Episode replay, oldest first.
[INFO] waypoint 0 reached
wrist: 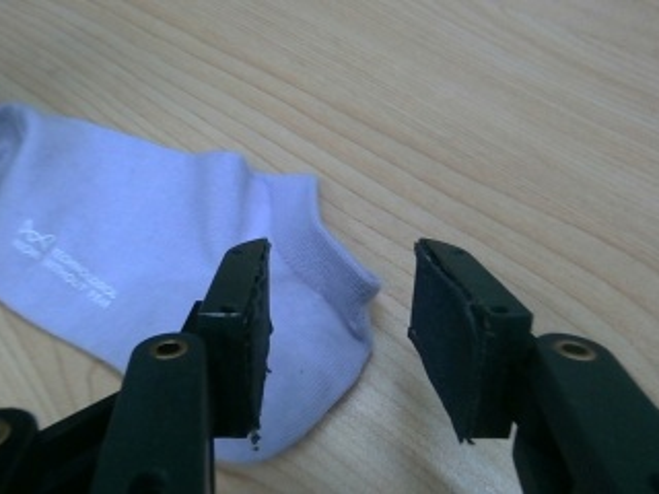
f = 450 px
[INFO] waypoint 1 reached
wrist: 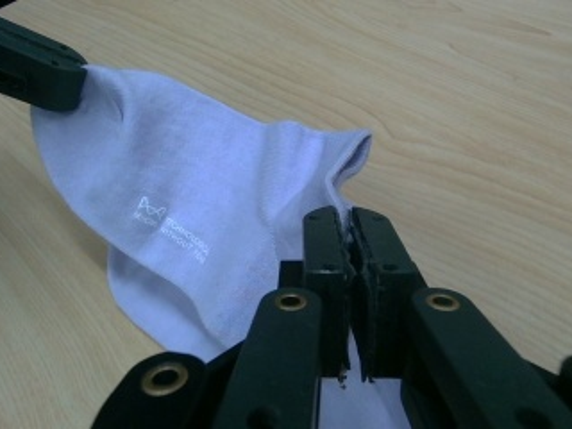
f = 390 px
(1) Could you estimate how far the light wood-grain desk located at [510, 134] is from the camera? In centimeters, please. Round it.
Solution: 23 centimeters
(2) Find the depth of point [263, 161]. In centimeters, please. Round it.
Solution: 16 centimeters
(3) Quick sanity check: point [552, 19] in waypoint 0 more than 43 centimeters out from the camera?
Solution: no
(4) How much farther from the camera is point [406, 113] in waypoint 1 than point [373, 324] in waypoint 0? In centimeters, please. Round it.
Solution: 11 centimeters
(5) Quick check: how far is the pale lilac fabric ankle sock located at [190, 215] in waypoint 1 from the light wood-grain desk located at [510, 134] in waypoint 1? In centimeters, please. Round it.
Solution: 19 centimeters
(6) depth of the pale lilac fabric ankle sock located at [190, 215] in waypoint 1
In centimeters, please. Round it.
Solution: 17 centimeters
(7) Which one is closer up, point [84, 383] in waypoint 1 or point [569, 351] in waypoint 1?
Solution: point [569, 351] in waypoint 1
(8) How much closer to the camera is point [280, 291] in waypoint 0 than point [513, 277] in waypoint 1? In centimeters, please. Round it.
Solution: 4 centimeters
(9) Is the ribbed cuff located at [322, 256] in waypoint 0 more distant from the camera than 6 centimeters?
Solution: yes
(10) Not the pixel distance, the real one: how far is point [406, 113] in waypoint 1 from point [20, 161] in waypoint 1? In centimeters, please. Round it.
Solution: 27 centimeters
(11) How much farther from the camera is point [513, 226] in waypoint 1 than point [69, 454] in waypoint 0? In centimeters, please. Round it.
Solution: 13 centimeters
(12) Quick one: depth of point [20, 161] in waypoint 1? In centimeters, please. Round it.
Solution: 28 centimeters
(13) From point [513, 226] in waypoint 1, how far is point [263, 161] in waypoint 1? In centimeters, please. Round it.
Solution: 13 centimeters
